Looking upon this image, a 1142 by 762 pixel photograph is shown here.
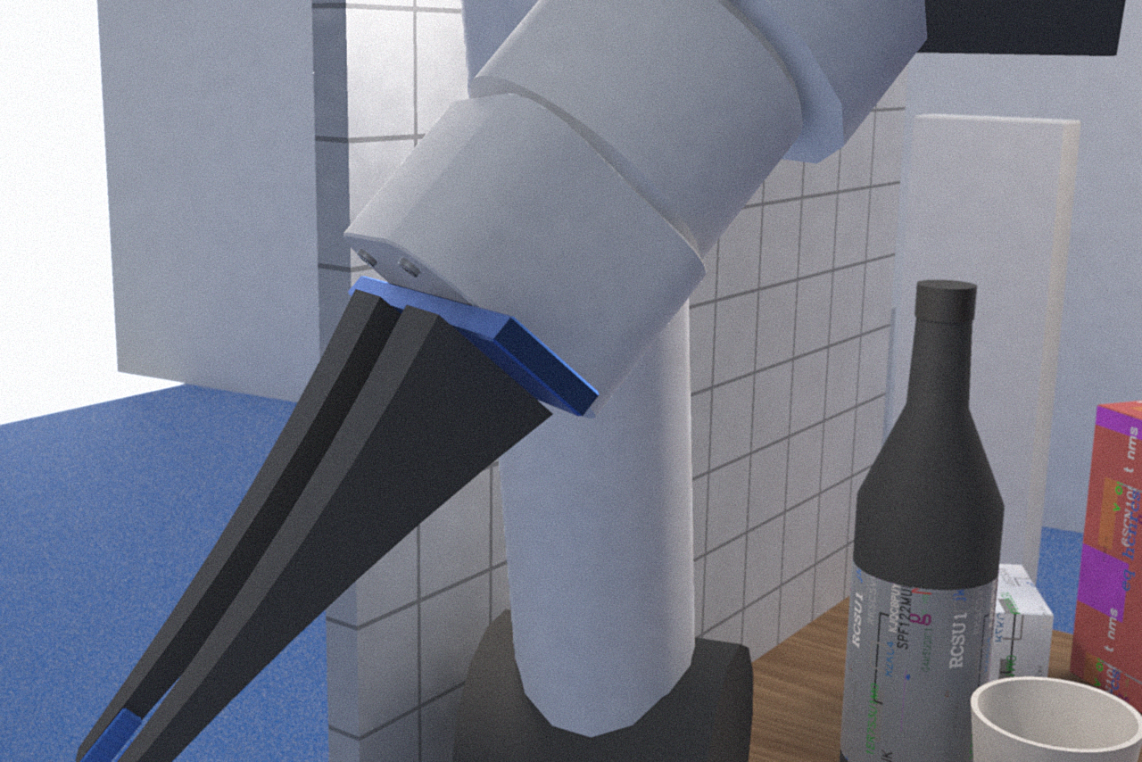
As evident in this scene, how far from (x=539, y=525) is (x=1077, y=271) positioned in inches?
141.72

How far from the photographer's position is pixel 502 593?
0.74 m

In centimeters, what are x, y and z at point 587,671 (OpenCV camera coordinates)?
(0.7, 12.6, 61.8)

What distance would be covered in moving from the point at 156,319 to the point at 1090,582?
5048 mm

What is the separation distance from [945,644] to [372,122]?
1.279ft

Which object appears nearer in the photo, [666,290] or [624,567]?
[666,290]

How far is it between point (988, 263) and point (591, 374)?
2.40m

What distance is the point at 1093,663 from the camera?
3.172 ft

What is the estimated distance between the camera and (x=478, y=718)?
65.0cm

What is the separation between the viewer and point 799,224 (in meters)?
0.96

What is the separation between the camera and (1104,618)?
954 millimetres

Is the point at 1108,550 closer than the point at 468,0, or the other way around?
the point at 468,0

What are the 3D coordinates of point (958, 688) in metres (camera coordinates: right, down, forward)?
(0.201, 0.159, 0.741)

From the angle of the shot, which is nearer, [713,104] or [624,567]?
[713,104]

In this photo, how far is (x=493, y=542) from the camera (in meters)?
0.73

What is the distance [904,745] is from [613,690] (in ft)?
0.68

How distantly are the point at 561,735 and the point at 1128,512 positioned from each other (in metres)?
0.47

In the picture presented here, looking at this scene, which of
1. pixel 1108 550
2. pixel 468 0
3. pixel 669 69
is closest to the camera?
pixel 669 69

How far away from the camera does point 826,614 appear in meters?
1.08

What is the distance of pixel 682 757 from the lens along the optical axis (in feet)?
2.03

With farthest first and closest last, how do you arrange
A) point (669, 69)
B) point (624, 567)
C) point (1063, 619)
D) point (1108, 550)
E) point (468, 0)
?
1. point (1063, 619)
2. point (1108, 550)
3. point (624, 567)
4. point (468, 0)
5. point (669, 69)

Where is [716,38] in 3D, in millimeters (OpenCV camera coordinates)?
(30, -70, 293)

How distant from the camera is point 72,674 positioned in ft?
9.88
